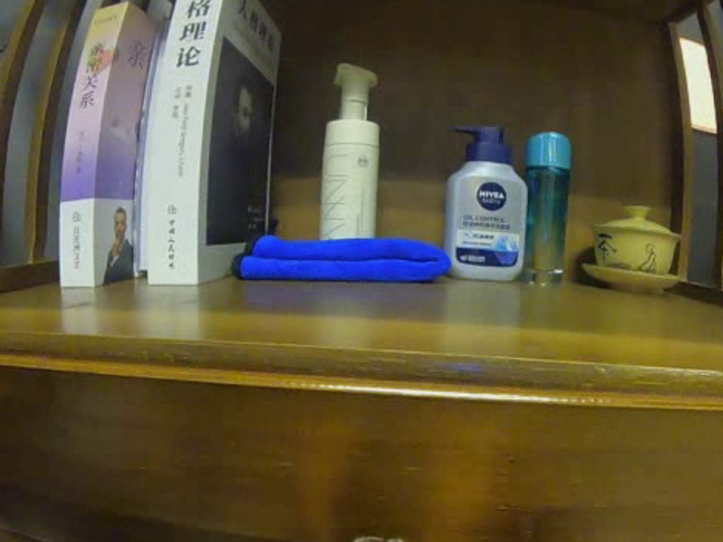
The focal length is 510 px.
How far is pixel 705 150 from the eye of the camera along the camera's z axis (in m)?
0.385

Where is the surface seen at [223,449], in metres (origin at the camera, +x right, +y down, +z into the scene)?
(-0.039, 0.055, 0.128)

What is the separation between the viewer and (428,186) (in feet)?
1.549

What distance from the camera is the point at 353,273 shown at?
0.320 metres

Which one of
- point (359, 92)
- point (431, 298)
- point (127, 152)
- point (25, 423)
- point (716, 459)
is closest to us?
point (716, 459)

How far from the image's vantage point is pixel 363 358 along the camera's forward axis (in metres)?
0.133

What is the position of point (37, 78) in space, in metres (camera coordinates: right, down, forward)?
(-0.239, -0.188, 0.300)

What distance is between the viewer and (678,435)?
4.50 inches

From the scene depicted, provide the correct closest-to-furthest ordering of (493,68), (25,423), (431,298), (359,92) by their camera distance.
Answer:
(25,423), (431,298), (359,92), (493,68)

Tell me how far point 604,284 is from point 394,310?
0.902ft

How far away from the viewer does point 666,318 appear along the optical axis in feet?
0.753

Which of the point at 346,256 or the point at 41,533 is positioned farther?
the point at 346,256

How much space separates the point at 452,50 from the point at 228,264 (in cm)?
32.9

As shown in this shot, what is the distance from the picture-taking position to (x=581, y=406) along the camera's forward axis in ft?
0.387

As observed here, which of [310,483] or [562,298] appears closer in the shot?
[310,483]

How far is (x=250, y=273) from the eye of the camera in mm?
317

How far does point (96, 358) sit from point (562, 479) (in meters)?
0.143

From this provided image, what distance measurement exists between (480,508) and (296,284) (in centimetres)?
20.2

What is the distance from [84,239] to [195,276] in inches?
3.27

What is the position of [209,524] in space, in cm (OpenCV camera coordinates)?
(-4.7, 8.4, 12.9)

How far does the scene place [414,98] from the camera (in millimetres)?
470
